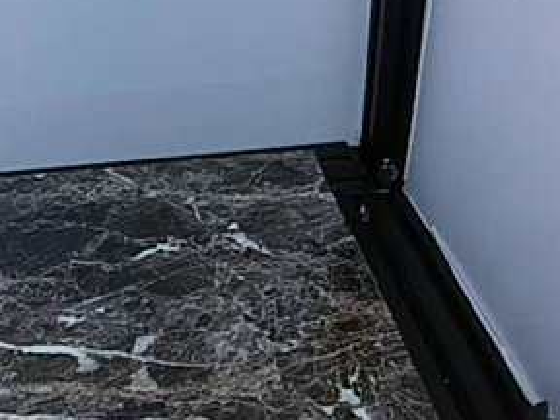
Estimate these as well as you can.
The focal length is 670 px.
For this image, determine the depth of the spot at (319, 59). Roughly 47.3 centimeters from the viewpoint.
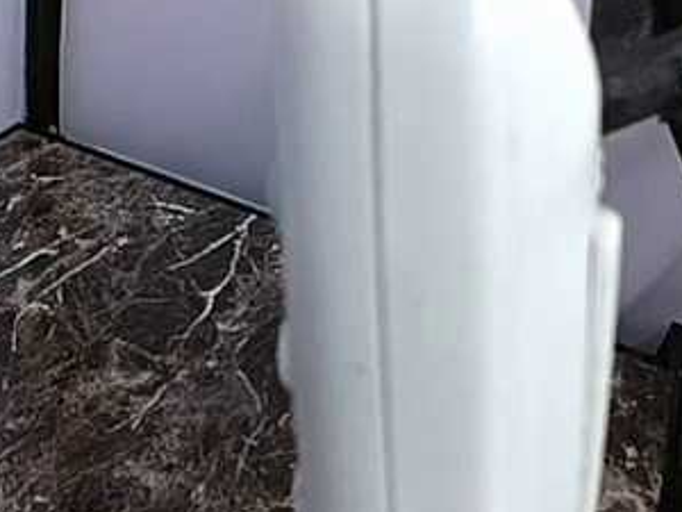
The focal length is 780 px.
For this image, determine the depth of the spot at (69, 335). Roughly 56.4 centimeters from the viewpoint.
